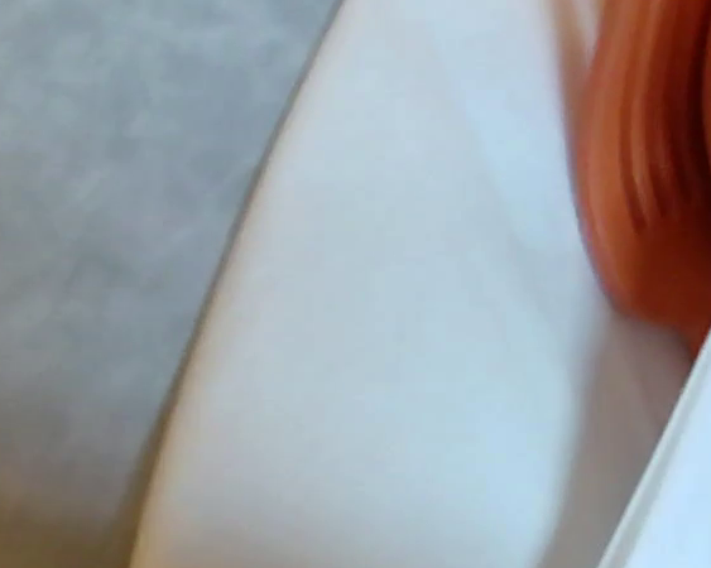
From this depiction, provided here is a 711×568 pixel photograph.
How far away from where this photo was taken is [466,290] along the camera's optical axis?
0.079 m

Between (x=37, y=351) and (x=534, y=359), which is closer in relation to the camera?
(x=37, y=351)

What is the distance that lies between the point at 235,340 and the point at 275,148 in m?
0.016

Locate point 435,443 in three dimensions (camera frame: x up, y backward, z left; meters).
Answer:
(-0.015, -0.077, -0.007)

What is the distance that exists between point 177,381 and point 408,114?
0.031 metres

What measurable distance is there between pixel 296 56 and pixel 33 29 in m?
0.023

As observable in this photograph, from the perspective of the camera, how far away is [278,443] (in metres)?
0.070

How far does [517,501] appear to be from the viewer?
0.082m

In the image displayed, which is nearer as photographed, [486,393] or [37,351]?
[37,351]

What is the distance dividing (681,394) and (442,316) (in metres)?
0.031

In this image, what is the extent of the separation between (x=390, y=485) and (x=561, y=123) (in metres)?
0.040

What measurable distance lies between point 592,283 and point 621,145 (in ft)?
0.050

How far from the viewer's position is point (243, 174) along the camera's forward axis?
0.222 feet

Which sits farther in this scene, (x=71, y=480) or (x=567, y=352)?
(x=567, y=352)

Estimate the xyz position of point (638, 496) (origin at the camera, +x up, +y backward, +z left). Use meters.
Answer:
(-0.023, -0.087, -0.031)

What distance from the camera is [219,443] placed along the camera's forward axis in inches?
2.63

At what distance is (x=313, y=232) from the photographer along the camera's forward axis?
71mm

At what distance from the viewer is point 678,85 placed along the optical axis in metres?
0.081

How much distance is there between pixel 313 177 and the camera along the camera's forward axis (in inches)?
2.78

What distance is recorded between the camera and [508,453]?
0.081 meters

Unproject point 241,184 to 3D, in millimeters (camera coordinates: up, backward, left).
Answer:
(8, -68, 9)
